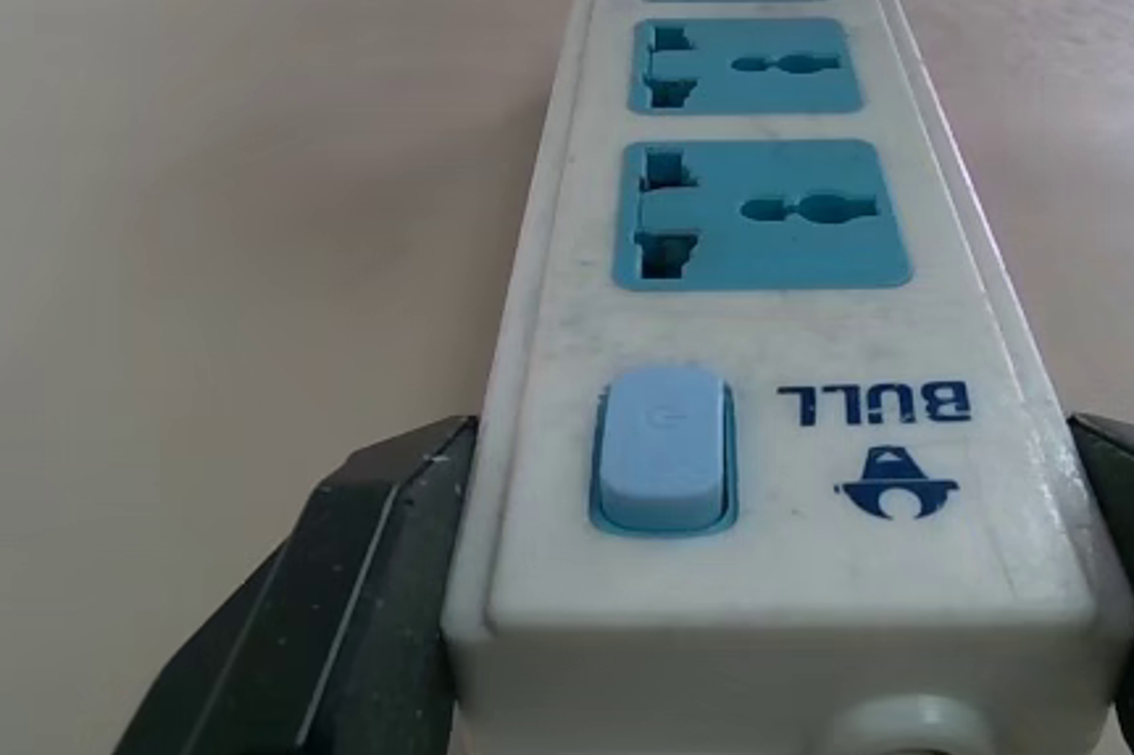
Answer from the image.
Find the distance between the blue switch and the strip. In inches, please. 0.5 inches
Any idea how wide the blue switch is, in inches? 0.5 inches
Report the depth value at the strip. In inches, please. 4.0 inches
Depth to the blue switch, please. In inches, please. 3.6 inches
